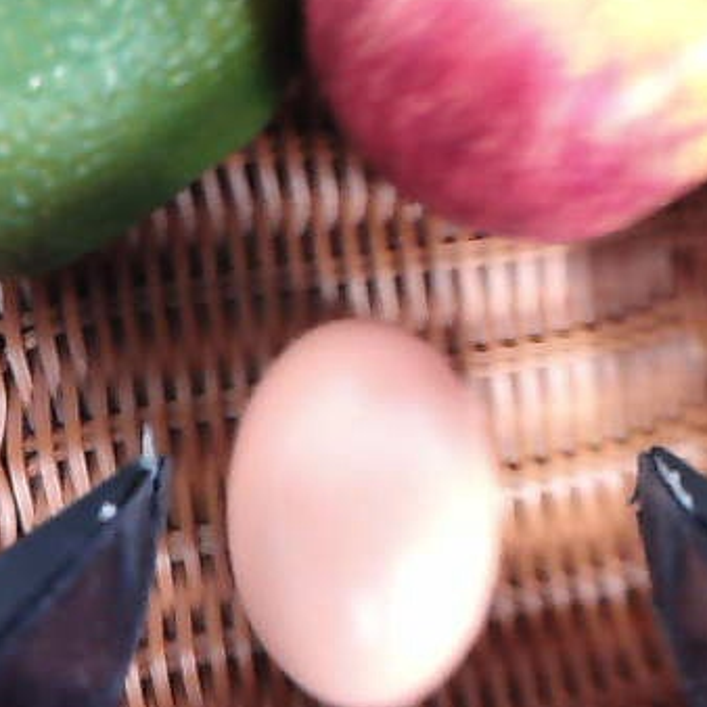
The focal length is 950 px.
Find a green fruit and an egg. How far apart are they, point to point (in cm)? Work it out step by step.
Green fruit: at (65, 42), depth ≈ 12.3 cm
Egg: at (365, 482), depth ≈ 13.8 cm
Offset across the image ≈ 7.1 cm
Depth offset = 13.8 - 12.3 = 1.5 cm
Distance = √(offset across the image² + depth offset²) = √(7.1² + 1.5²) = 7.3 cm
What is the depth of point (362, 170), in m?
0.177
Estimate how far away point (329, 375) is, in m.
0.142
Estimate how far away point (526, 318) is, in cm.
17.6
